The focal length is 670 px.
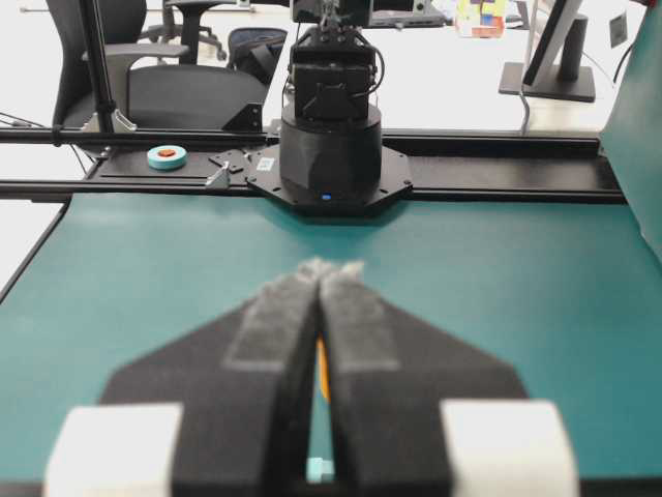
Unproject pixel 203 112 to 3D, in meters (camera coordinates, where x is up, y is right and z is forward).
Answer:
(0.379, -0.321, 1.748)

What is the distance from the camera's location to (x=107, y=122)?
989 mm

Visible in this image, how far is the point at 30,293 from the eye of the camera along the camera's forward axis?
66.3cm

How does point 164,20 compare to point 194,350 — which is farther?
point 164,20

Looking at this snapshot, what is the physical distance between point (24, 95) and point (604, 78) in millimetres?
1601

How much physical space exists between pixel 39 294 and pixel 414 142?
22.18 inches

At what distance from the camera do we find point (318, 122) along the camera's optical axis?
30.42 inches

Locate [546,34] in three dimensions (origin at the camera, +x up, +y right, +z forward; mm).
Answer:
(406, 400, 1222)

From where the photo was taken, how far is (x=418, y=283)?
0.70 m

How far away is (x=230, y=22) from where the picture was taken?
10.663 feet

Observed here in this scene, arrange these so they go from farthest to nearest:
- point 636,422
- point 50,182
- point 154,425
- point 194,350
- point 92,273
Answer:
point 50,182
point 92,273
point 636,422
point 194,350
point 154,425

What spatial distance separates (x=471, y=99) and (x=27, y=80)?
1.52 m

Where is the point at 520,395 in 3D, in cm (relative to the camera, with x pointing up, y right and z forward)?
(-1.7, 2.4, 8.4)

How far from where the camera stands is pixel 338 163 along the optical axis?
781 millimetres

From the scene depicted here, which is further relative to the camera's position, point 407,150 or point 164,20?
point 164,20

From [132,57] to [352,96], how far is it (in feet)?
2.94

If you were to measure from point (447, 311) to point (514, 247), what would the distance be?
0.16 m

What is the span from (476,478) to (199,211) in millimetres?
772

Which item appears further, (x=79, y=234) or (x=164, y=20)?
(x=164, y=20)

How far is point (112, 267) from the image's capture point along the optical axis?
2.327 ft

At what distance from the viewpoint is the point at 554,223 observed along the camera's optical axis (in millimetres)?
824

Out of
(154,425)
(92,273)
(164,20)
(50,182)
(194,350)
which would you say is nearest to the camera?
(154,425)

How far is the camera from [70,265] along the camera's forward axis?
2.327 feet
